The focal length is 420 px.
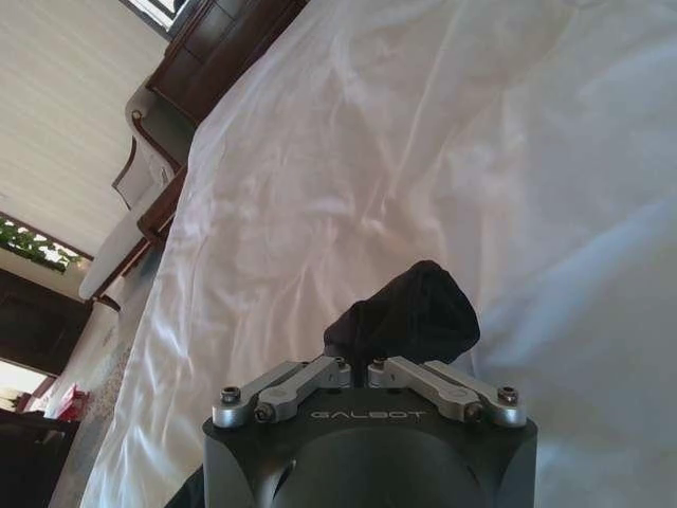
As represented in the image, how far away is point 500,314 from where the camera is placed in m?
0.286

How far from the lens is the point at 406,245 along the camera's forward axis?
0.397 m

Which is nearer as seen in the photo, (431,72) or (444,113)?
(444,113)

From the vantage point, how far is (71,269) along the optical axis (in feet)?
17.384

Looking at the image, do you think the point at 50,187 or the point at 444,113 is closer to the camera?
the point at 444,113

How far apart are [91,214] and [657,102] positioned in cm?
454.7

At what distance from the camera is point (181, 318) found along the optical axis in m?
0.702

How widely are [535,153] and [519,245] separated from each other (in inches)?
3.15

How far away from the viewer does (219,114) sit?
140.7 cm

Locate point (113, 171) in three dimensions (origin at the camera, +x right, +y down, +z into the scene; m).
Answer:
(-2.007, -0.778, 3.756)

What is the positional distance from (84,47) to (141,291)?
197.2cm

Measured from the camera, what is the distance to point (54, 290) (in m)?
4.704

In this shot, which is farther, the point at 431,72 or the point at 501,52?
the point at 431,72

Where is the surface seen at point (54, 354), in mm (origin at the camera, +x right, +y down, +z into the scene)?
(-2946, 1020, 4333)

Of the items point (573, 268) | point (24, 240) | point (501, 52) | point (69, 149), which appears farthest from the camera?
point (24, 240)

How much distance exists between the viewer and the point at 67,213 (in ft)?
13.017

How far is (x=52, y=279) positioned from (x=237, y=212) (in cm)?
510.5

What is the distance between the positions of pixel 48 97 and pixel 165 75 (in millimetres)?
1218

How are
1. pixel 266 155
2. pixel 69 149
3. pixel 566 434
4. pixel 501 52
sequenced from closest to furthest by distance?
pixel 566 434, pixel 501 52, pixel 266 155, pixel 69 149

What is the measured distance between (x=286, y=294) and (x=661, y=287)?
36.8 cm

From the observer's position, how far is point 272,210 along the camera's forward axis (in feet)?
2.176

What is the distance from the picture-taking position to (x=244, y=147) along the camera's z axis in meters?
0.960

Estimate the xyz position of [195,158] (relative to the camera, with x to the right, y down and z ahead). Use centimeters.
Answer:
(-47.5, -33.9, 141.5)
